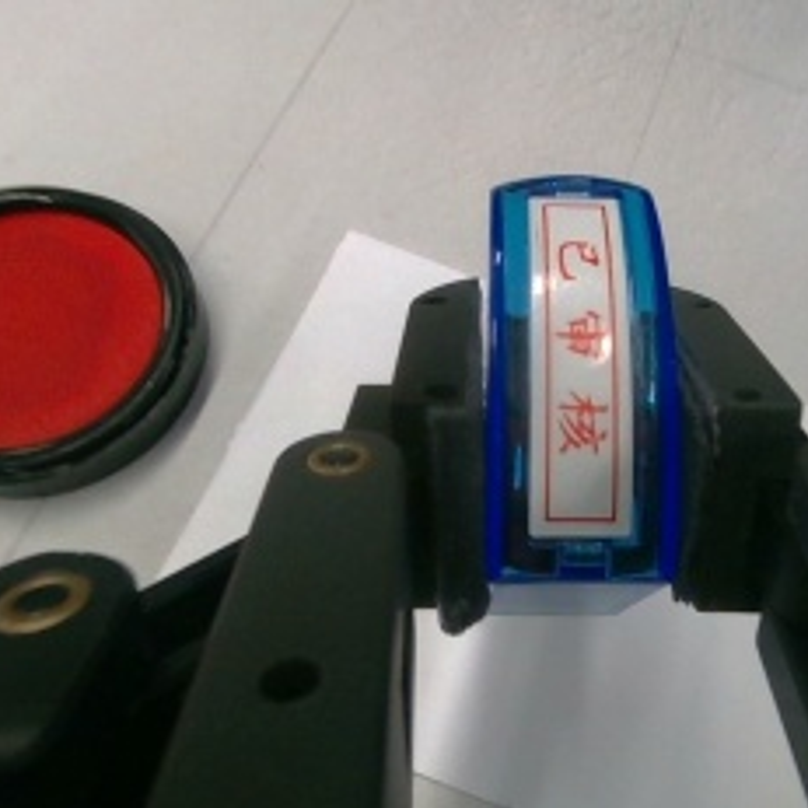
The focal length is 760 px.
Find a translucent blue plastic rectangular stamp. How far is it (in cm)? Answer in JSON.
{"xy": [582, 355], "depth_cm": 9.1}
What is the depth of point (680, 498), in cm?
9.2
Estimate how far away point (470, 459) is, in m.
0.087
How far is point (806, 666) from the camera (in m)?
0.078
